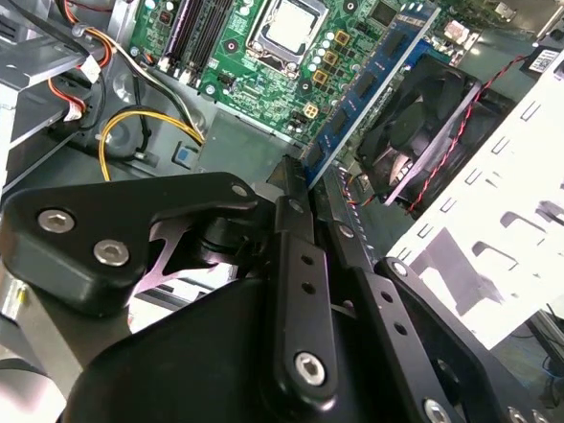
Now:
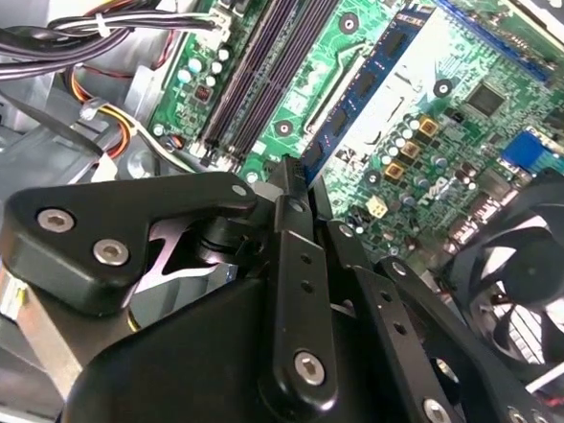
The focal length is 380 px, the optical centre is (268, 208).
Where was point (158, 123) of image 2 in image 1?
[134, 46]
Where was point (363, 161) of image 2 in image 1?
[295, 71]
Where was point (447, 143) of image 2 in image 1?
[361, 53]
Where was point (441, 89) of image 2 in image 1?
[349, 7]
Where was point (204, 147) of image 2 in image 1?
[169, 62]
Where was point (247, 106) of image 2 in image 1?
[201, 28]
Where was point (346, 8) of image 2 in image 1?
out of view
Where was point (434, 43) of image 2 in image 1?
out of view
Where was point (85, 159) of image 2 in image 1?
[76, 56]
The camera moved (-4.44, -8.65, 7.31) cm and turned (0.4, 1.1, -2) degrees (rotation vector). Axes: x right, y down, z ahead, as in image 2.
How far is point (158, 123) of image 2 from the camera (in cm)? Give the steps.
In image 1: (134, 46)
Lens distortion: small
Corrected for the turn = (134, 46) rotated by (-0.4, -1.1, 2) degrees = (132, 43)
Disparity in y = 43 - 123 = -80 px
Pixels from centre = 43 - 208 = -165 px
Depth = (focal length * move down - pixels from centre * move ahead) / disparity = (380 * (-8.65) - (-165) * 7.31) / (-80) = (-3287 - (-1206.15)) / (-80) = -2080.85 / (-80) = 26.0 cm
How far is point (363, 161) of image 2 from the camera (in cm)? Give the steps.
In image 1: (295, 71)
Lens distortion: small
Corrected for the turn = (295, 71) rotated by (-0.4, -1.1, 2) degrees = (292, 75)
Disparity in y = 75 - 161 = -86 px
Pixels from centre = 75 - 208 = -133 px
Depth = (focal length * move down - pixels from centre * move ahead) / disparity = (380 * (-8.65) - (-133) * 7.31) / (-86) = (-3287 - (-972.23)) / (-86) = -2314.77 / (-86) = 26.9 cm
